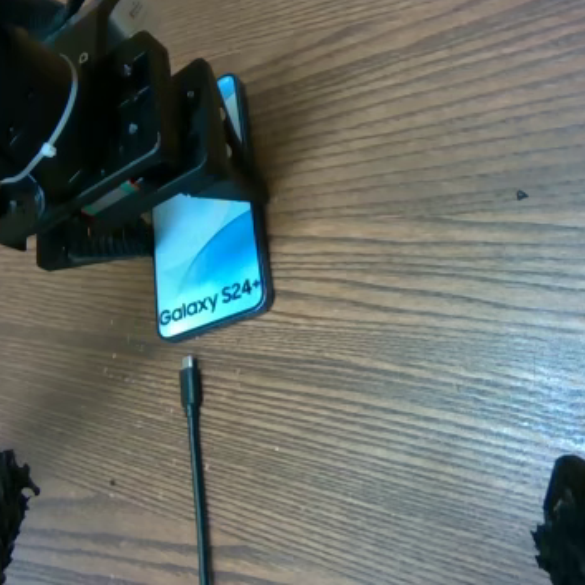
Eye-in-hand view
> Going 20 inches along the direction the fingers point: short of the phone at <211, 237> still? True or false?
False
> Work out how far left or right the phone at <211, 237> is from the claw. Report lengths in inches. Reply in plain English.
The arm's lateral step to align the jaws with the phone at <211, 237> is 1.8 inches to the left.
